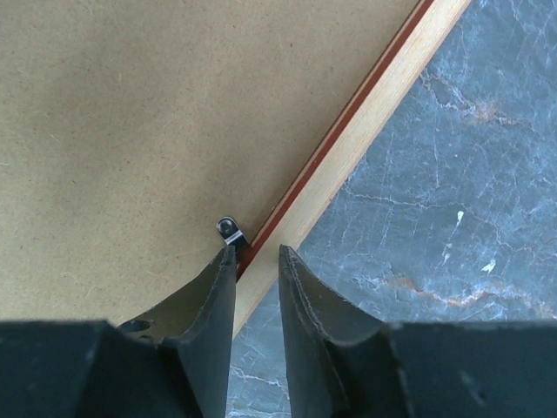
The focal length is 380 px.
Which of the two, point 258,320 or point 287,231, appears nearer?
point 287,231

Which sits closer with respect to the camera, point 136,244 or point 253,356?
point 136,244

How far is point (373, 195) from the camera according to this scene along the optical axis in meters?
0.187

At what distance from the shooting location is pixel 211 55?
0.423 feet

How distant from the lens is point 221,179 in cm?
14.3

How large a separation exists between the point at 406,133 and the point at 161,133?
118 mm

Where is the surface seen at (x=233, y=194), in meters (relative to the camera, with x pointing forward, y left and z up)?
(0.146, 0.018, 0.006)

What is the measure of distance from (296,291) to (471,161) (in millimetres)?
155

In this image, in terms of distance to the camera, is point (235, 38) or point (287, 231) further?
point (287, 231)

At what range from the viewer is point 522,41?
0.646 ft

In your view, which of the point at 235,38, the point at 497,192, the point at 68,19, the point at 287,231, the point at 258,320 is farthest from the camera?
the point at 497,192

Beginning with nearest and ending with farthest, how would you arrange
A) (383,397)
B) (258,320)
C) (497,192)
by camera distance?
(383,397), (258,320), (497,192)

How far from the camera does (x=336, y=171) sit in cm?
16.4

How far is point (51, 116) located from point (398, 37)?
13.4 centimetres

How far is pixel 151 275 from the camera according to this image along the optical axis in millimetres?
141

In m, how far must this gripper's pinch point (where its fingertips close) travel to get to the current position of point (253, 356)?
0.067

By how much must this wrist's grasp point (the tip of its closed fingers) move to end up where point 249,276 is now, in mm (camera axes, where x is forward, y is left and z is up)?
(12, 4, -11)

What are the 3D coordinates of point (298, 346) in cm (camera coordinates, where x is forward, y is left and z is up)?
(7.7, -0.4, -2.8)

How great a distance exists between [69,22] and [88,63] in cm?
1.2

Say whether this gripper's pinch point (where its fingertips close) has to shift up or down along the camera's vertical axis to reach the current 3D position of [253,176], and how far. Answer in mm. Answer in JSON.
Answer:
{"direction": "up", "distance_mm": 31}

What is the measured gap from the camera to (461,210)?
0.701ft

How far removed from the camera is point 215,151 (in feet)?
0.454

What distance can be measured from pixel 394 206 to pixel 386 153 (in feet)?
0.094

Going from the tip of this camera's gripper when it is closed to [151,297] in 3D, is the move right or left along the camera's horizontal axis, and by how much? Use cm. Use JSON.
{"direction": "left", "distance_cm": 4.1}

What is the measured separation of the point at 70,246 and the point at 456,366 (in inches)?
5.03

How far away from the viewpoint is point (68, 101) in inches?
4.51

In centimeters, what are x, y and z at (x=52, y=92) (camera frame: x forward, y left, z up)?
(11.2, 7.0, 3.6)
